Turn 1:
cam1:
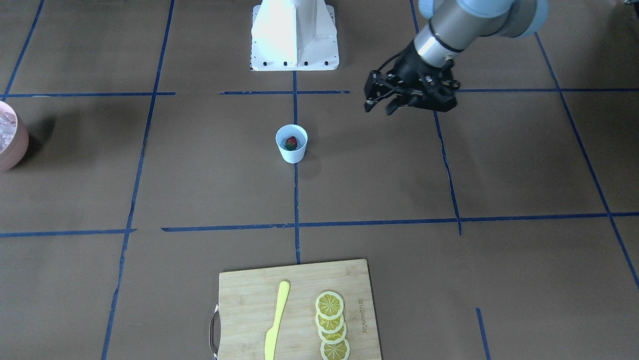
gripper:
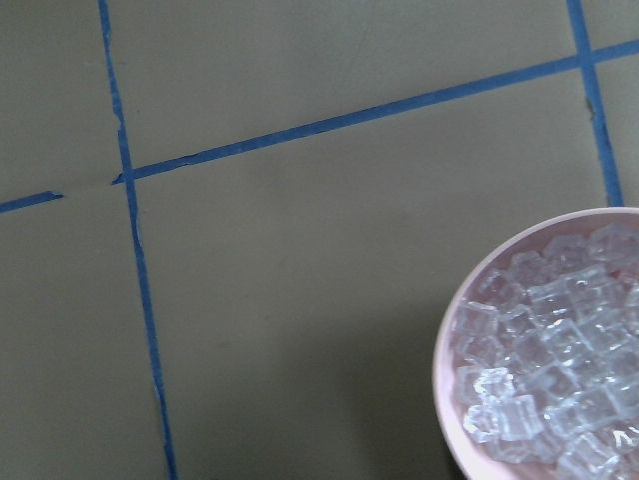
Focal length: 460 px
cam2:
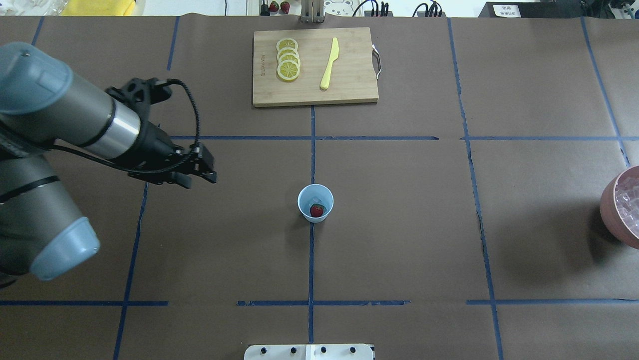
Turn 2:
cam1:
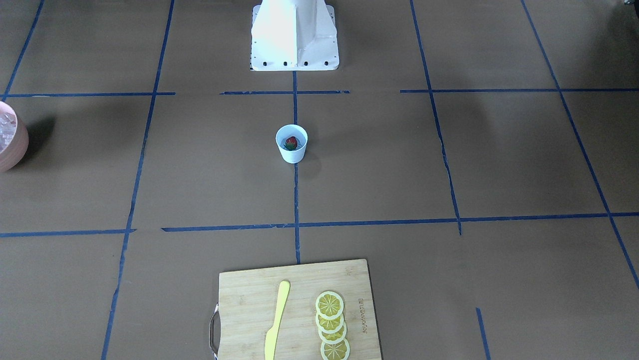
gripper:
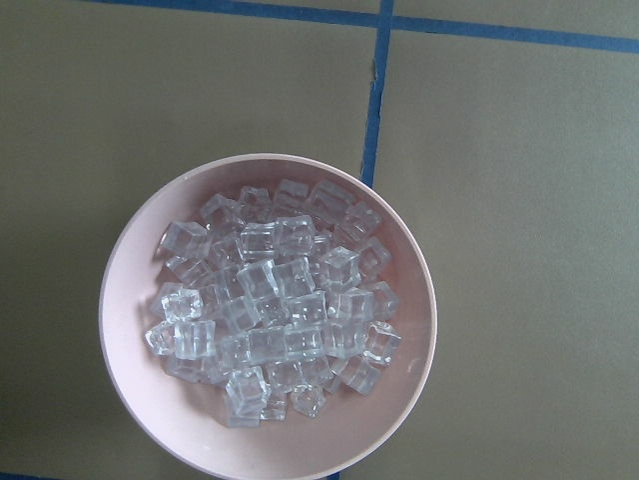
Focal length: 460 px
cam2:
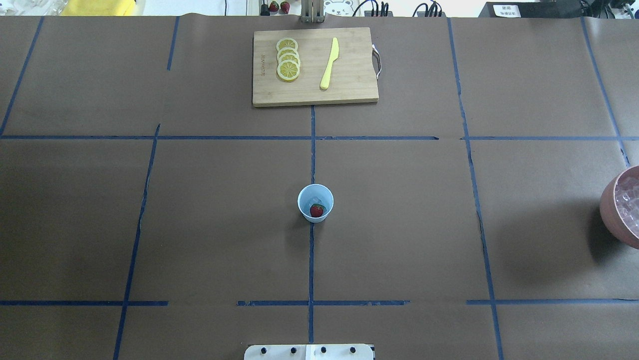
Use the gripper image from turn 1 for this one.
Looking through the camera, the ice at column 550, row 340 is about 309mm away.
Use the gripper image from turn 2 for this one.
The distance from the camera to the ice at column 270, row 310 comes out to 311mm.
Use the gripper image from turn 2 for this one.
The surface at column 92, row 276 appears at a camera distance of 375mm.
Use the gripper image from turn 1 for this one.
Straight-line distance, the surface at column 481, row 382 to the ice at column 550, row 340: 54mm.
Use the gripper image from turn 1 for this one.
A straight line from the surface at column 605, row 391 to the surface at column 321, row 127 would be 287mm long.
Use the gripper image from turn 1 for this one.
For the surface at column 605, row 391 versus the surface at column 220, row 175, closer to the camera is the surface at column 605, row 391.
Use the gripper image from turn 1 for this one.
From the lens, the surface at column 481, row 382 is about 311mm away.
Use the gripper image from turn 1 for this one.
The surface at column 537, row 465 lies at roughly 313mm from the camera.
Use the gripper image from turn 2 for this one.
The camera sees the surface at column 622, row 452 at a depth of 373mm.
